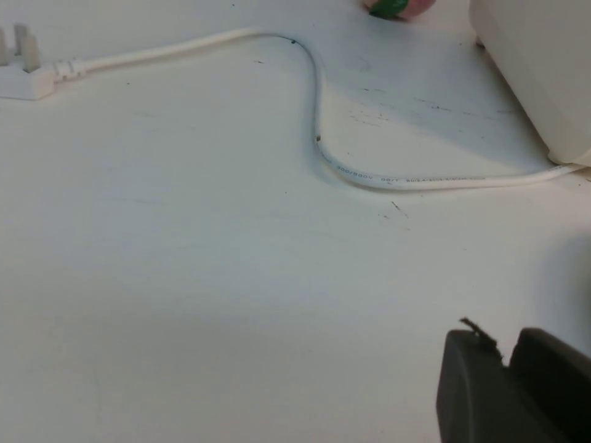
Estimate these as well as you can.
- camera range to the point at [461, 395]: 9.9 centimeters
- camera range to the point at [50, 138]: 28.0 centimeters
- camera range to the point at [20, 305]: 21.0 centimeters
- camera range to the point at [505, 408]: 8.8 centimeters
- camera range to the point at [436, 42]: 48.6 centimeters
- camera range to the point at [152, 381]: 20.2 centimeters
